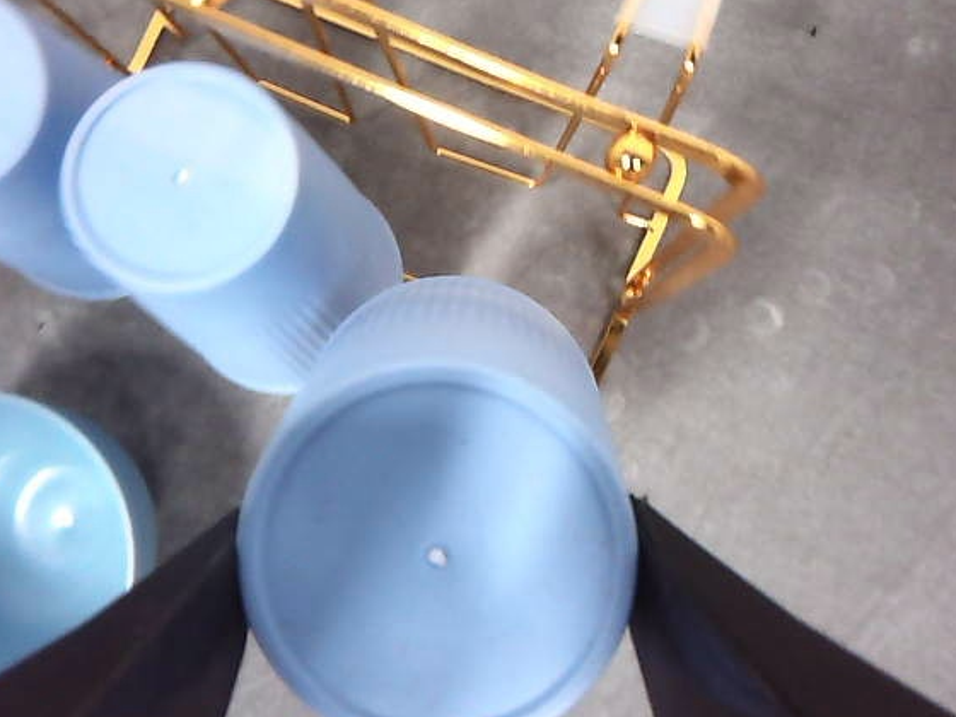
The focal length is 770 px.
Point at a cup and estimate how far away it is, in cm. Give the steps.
Pixel: (437, 536)
Edges: (242, 573), (617, 469)
Size in pixels = √((617 - 242)² + (573 - 469)²) = 389 px
Physical size ≈ 5.3 cm
Depth = focal length × physical size / size in pixels = 770 × 5.3 / 389 = 10.5 cm
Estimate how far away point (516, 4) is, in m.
0.312
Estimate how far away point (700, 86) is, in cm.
30.3
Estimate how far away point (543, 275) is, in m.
0.310
